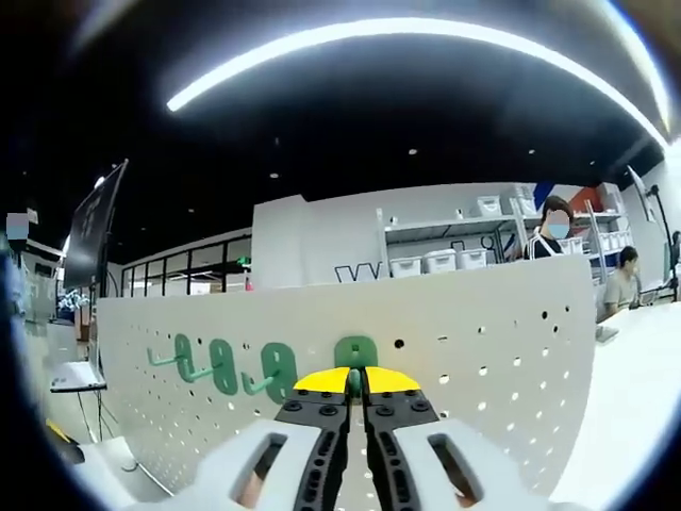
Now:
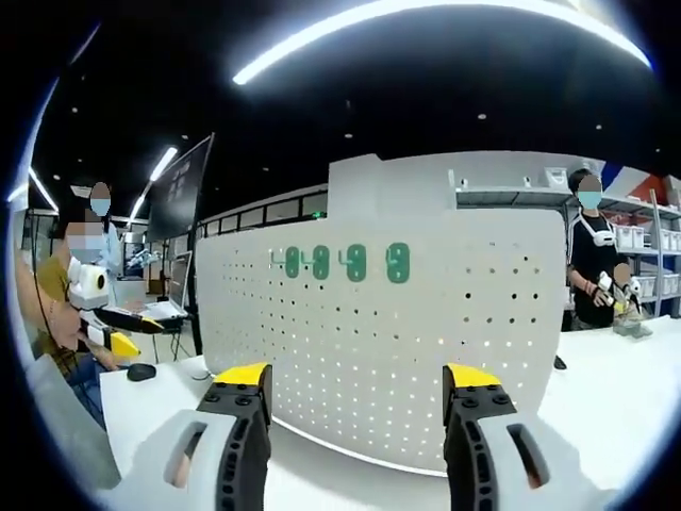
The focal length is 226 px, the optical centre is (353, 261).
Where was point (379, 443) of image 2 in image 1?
out of view
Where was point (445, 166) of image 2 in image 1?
[373, 205]
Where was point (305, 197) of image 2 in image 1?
[230, 242]
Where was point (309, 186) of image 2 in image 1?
[234, 230]
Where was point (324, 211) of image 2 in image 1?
[248, 257]
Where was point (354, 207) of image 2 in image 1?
[280, 252]
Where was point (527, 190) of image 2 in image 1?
[459, 221]
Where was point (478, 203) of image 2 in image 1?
[408, 240]
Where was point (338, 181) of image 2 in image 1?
[263, 226]
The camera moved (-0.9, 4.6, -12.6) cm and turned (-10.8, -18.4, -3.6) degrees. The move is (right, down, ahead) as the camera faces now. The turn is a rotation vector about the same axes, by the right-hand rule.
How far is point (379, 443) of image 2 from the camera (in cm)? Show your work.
In image 1: out of view, so can't triangulate
Depth by eye ≈ 24.8 cm
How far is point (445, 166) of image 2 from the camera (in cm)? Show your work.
In image 1: (373, 205)
Lens distortion: too large to triangulate
Depth by eye ≈ 254.3 cm
